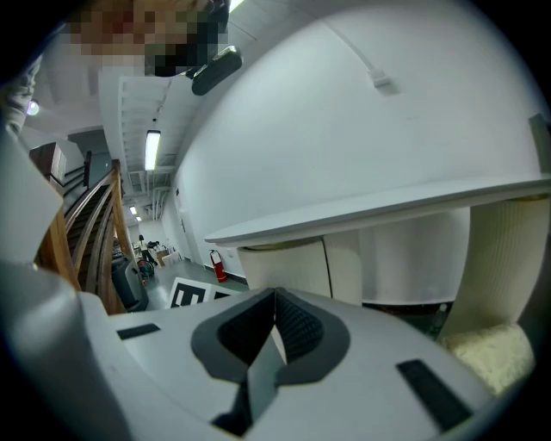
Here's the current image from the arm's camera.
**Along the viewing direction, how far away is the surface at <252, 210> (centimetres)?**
About 108 centimetres

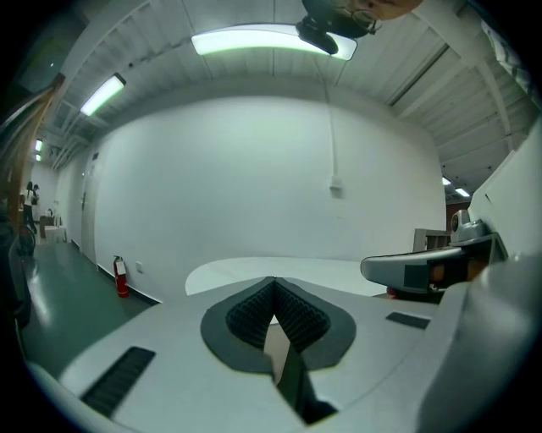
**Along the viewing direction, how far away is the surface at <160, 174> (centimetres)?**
About 89 centimetres

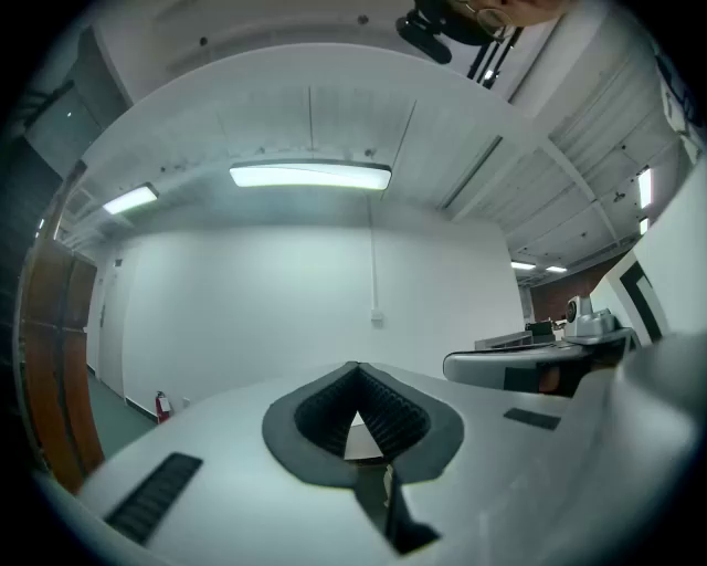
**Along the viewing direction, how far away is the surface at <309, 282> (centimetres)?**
About 137 centimetres

